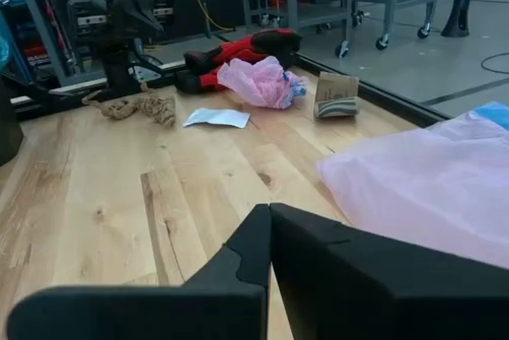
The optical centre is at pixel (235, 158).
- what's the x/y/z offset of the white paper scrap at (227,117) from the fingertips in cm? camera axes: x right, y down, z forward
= [-2.5, -8.6, 41.8]
